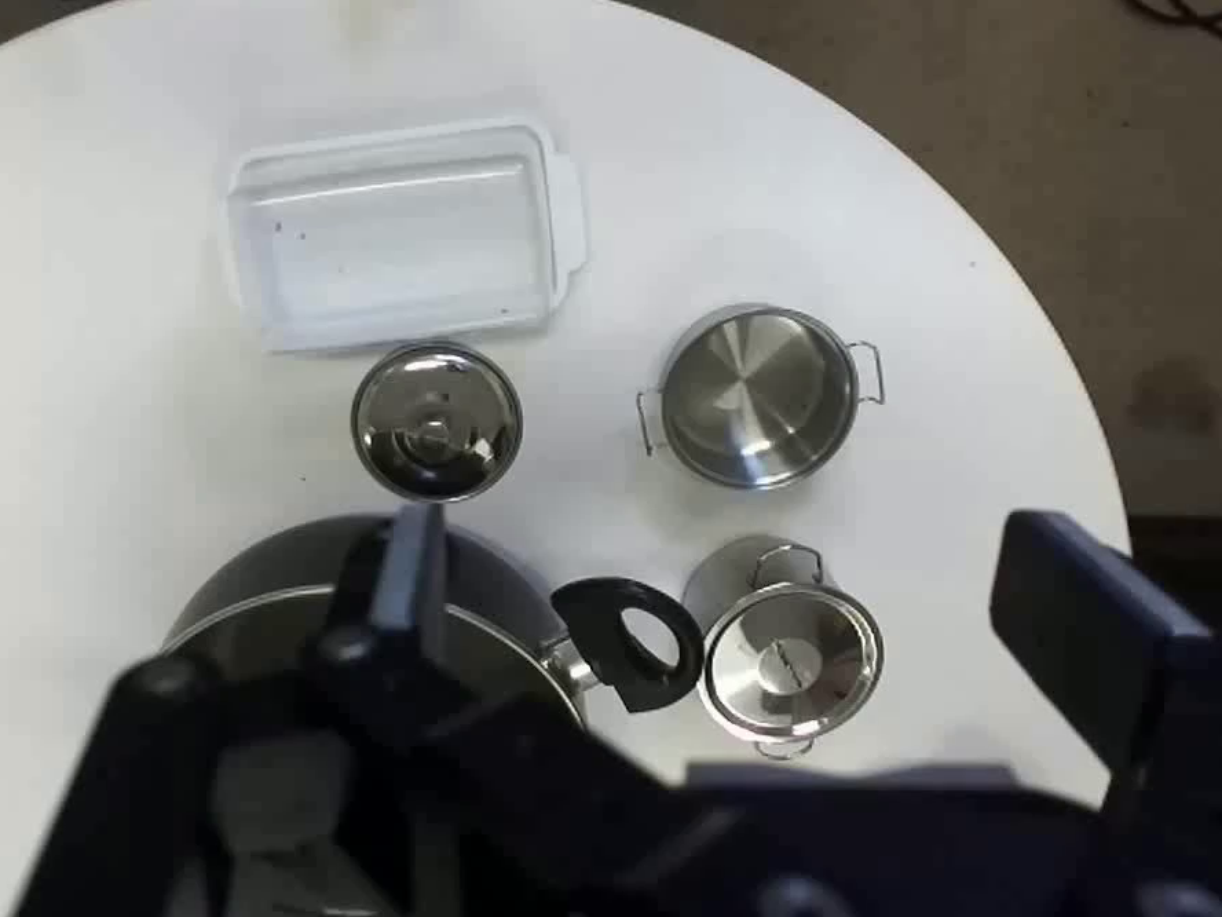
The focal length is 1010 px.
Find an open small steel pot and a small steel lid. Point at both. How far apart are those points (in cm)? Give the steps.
Open small steel pot: at (758, 398), depth ~ 53.8 cm
Small steel lid: at (436, 423), depth ~ 55.0 cm
Gap in the image plane ~ 17.3 cm
Depth gap = 55.0 - 53.8 = 1.2 cm
Total distance = sqrt(gap in the image plane**2 + depth gap**2) = sqrt(17.3**2 + 1.2**2) = 17.3 cm
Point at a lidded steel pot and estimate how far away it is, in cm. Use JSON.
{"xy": [793, 661], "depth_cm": 54.1}
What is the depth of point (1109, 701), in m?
0.132
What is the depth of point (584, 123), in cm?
50.1
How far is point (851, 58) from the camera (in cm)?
119.6
